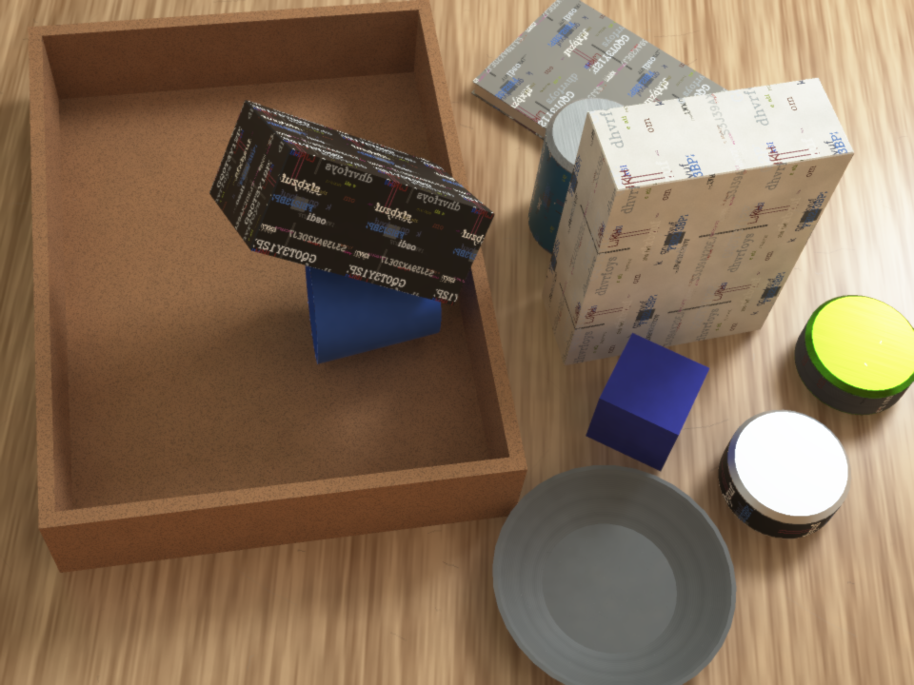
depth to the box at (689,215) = 85.6 centimetres.
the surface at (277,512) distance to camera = 86.4 centimetres.
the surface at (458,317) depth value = 100.7 centimetres.
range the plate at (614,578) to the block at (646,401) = 11.9 centimetres.
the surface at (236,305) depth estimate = 99.7 centimetres.
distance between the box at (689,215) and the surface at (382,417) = 25.8 centimetres.
